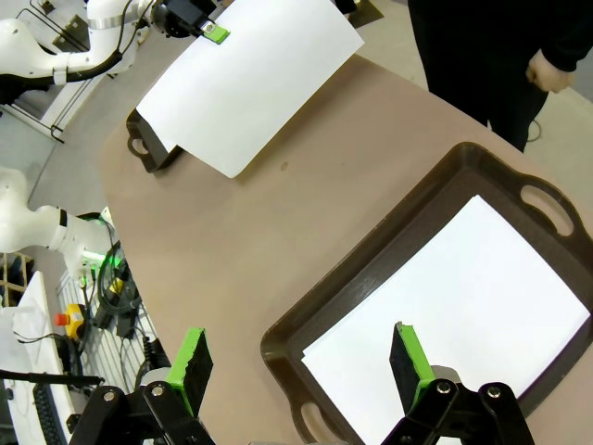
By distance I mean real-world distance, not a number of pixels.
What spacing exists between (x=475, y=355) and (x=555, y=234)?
0.568 feet

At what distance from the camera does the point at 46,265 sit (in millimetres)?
2655

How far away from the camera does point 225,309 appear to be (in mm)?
489

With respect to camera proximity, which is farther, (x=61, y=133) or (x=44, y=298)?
(x=61, y=133)

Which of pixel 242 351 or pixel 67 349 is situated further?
pixel 67 349

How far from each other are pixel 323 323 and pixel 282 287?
8.2cm

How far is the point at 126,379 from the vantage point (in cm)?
72.7

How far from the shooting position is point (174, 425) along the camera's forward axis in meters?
0.074

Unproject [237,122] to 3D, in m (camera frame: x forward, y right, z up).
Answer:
(0.471, -0.089, 0.163)

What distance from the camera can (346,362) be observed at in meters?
0.382

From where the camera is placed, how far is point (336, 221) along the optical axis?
45.5 cm

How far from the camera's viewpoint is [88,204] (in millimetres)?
2590

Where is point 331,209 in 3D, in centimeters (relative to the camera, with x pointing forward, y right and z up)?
(46.4, 4.6, 3.2)

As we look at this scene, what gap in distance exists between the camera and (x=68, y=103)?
3.529 m

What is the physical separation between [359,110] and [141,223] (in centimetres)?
48.1

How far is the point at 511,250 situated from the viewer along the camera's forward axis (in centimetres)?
33.6

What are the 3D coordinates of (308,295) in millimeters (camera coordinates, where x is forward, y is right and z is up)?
(408, 12, -77)

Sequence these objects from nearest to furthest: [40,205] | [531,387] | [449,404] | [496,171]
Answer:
[449,404]
[531,387]
[496,171]
[40,205]

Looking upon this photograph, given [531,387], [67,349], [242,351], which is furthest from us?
[67,349]

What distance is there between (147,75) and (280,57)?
317.9cm

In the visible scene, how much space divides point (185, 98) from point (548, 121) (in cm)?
149.5

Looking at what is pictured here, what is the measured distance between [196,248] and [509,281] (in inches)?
18.59

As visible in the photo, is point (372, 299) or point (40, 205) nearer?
point (372, 299)
